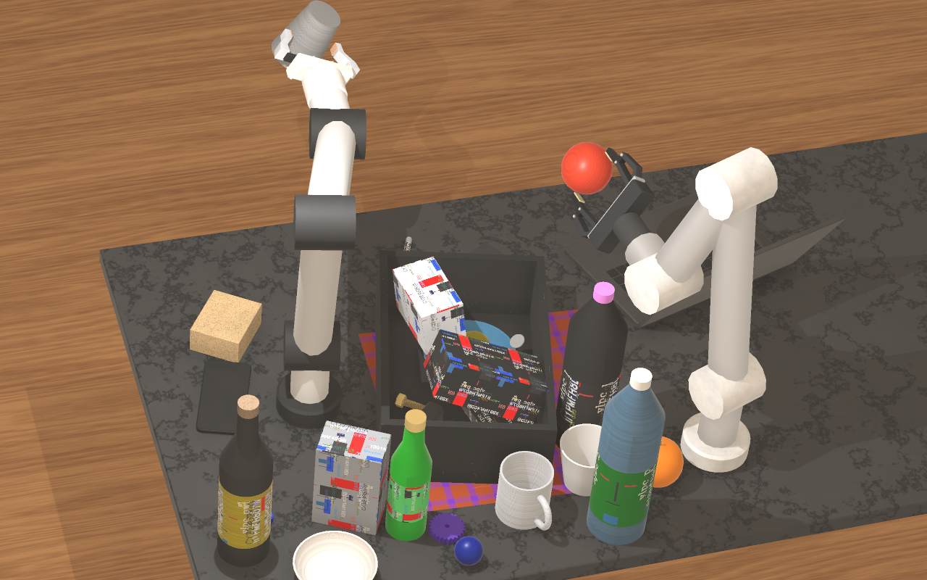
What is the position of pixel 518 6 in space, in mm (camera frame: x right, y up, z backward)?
(127, 651, -6198)

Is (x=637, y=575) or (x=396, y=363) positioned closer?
(x=396, y=363)

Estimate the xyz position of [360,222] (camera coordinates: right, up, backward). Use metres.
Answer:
(-0.171, 0.112, -4.457)

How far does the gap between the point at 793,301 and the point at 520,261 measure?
0.48m

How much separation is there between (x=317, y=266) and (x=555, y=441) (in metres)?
0.48

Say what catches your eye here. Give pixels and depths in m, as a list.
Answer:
- bottle [409, 481]: 3.867 m
- cup [579, 457]: 4.079 m

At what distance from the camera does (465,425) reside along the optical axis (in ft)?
13.02

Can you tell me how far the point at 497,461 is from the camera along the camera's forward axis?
4.02 metres

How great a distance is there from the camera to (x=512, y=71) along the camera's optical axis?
602.3cm

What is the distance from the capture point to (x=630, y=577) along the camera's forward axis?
4.96 metres

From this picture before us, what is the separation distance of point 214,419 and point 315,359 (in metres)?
0.20

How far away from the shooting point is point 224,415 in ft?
13.45

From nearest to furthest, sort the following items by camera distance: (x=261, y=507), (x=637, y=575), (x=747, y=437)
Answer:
(x=261, y=507) < (x=747, y=437) < (x=637, y=575)

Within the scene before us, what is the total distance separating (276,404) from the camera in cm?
412.5

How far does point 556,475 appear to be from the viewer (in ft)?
13.37

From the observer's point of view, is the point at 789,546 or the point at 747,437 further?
the point at 789,546

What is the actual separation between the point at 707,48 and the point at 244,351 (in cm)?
222.5

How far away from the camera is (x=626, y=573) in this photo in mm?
4966
